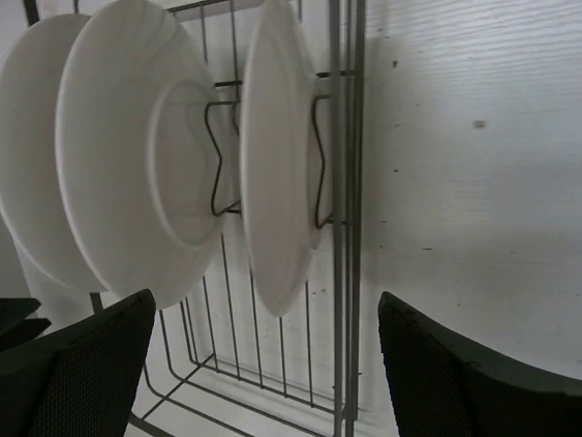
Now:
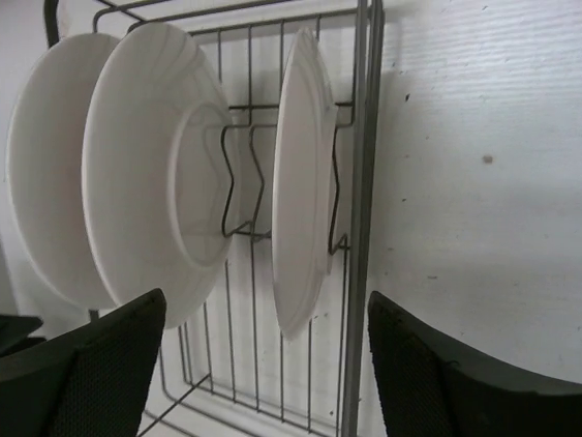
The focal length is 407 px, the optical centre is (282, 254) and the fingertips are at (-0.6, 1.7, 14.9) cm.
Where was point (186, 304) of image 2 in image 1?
[180, 285]
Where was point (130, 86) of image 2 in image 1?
[102, 65]
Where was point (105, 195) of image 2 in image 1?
[82, 177]
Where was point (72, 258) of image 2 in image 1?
[58, 241]
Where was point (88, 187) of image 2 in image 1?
[64, 170]
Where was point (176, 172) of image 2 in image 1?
[155, 152]
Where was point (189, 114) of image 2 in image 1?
[167, 92]
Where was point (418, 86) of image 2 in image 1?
[405, 51]
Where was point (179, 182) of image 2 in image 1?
[160, 163]
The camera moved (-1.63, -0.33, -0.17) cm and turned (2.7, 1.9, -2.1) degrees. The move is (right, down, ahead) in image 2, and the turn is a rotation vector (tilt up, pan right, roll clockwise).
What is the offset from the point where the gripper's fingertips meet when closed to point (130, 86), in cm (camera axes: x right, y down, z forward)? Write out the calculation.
In image 1: (102, 65)
Lens distortion: small
With the camera's turn undone = (102, 65) rotated by (-2.7, -1.9, 2.1) degrees = (96, 79)
Shift in x = 96 - 130 = -34 px
Pixels from centre = 96 - 282 = -186 px
Depth = (focal length · move right - pixels from centre · move ahead) / shift = (407 · (-1.63) - (-186) · (-0.17)) / (-34) = (-663.41 - 31.62) / (-34) = -695.03 / (-34) = 20.4 cm
Right of the camera = (x - centre x) · depth / focal length = (130 - 282) · 20.4 / 407 = -7.6 cm
Down from the camera = (y - centre y) · depth / focal length = (86 - 254) · 20.4 / 407 = -8.4 cm
From the fingertips = (right, down, depth) - fingertips = (-7.6, -8.4, 20.4) - (-0.6, 1.7, 14.9) = (-7.0, -10.1, 5.5) cm
Would the fingertips close on that exact spot? no
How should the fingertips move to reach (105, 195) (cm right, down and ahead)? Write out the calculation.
In image 1: (82, 177)
Lens distortion: small
With the camera's turn undone = (82, 177) rotated by (-2.7, -1.9, 2.1) degrees = (69, 188)
Shift in x = 69 - 105 = -36 px
Pixels from centre = 69 - 282 = -213 px
Depth = (focal length · move right - pixels from centre · move ahead) / shift = (407 · (-1.63) - (-213) · (-0.17)) / (-36) = (-663.41 - 36.21) / (-36) = -699.62 / (-36) = 19.4 cm
Right of the camera = (x - centre x) · depth / focal length = (105 - 282) · 19.4 / 407 = -8.4 cm
Down from the camera = (y - centre y) · depth / focal length = (195 - 254) · 19.4 / 407 = -2.8 cm
From the fingertips = (right, down, depth) - fingertips = (-8.4, -2.8, 19.4) - (-0.6, 1.7, 14.9) = (-7.8, -4.5, 4.5) cm
Would the fingertips close on that exact spot? no
